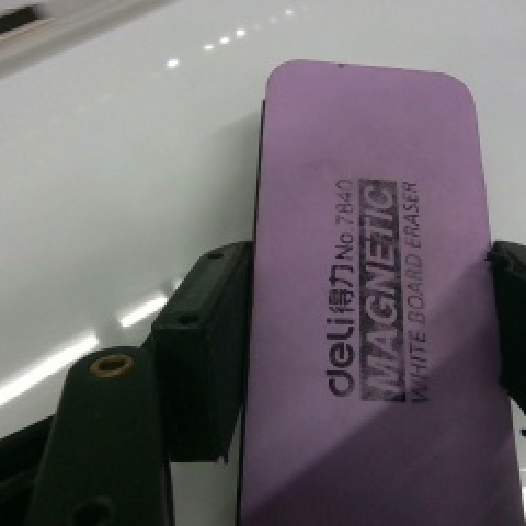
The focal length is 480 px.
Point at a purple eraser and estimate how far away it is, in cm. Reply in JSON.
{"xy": [380, 430], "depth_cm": 7.9}
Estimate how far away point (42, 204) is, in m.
0.127
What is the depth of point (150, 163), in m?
0.134
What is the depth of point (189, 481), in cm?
10.4
